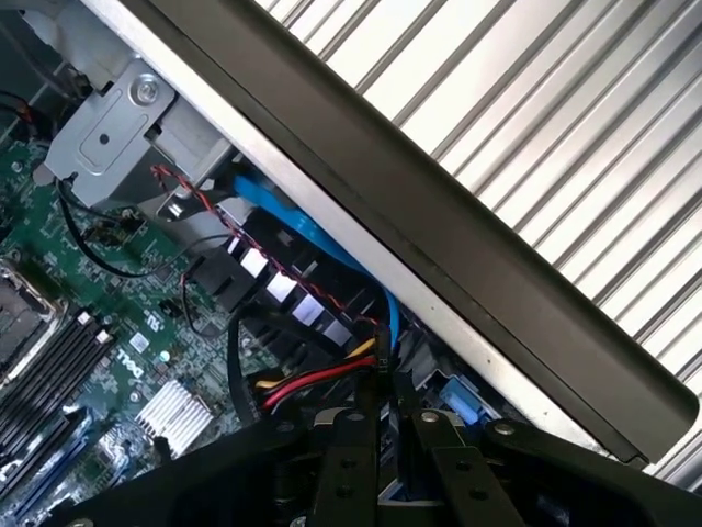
1. what is the distance from camera to point (653,303) minus the distance to point (148,51)
Answer in a sentence.
Point (653,303) is farther by 5.8 inches.
2. Using depth, how far is point (443,236) from point (148,51)? Tell me briefly.
5.5 inches or so.
3. What's the straight distance from point (250,181) over to point (562,426)? Answer in a sentence.
They're about 6.2 inches apart.
4. which is deeper point (250,181) or point (562,426)
Answer in a sentence.
Point (250,181) is the more distant one.
5. What's the range from the camera to point (304,213)? Tell me briefly.
6.9 inches.
6. Give me the depth of point (454,205). Tell me briefly.
Roughly 6.3 inches from the viewpoint.
7. please estimate depth for point (443,236)
Answer in a sentence.
It's about 6.3 inches away.
8. Could you tell me how far apart point (304,213) and point (653,303) really are? Answer in a sentence.
They're about 11.5 inches apart.
